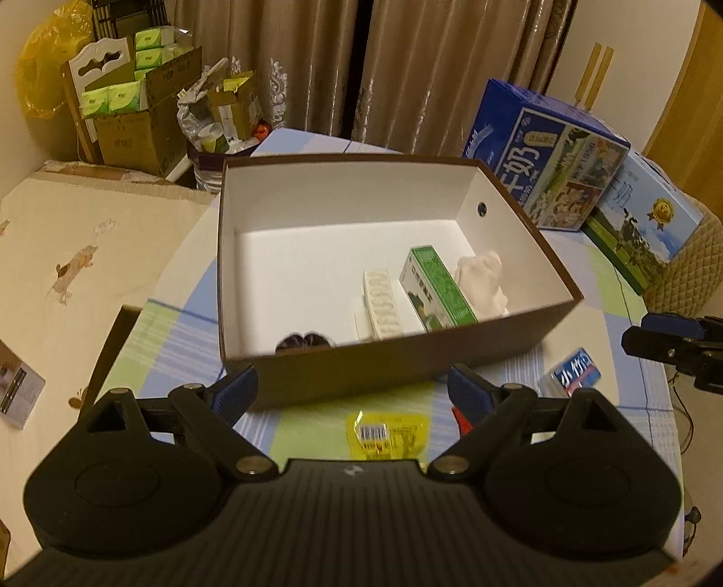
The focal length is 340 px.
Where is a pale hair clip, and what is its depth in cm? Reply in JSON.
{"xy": [382, 305], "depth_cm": 34.6}
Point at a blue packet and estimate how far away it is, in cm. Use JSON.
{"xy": [574, 372], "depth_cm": 33.7}
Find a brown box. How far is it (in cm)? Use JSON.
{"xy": [388, 361], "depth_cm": 26.5}
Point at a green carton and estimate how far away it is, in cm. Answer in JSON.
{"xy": [440, 289], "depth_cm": 35.2}
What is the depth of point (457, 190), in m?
0.47
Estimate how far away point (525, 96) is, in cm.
36.5
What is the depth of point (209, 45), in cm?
125.0
